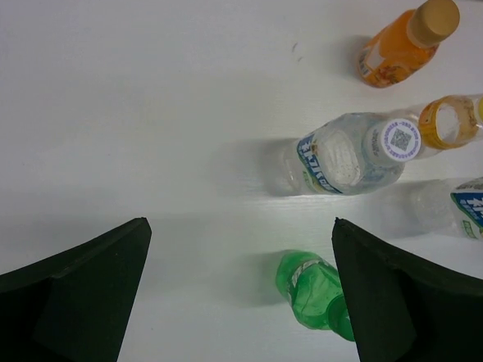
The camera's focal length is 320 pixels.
Suppose the white QR-printed cap at (392, 140) and the orange bottle at (405, 46) traded spots. Would the white QR-printed cap at (392, 140) then be nearer the camera than the orange bottle at (405, 46)? no
Gripper's trailing side when heading for the green bottle at (307, 281), camera view: left or right? left
Is the orange bottle at (405, 46) lost if only the right half of the frame is kept? no
If I push the white QR-printed cap at (392, 140) from its right side, will it move away from the centre or toward the centre of the photo? toward the centre
If someone named the wrong side of the green bottle at (307, 281) for the orange bottle at (405, 46) from the camera's view, which side would a correction say: left or right? right
If the robot must leave behind whichever item appears nearer the top of the photo, which of the white QR-printed cap at (392, 140) or the green bottle at (307, 281) does it take? the green bottle
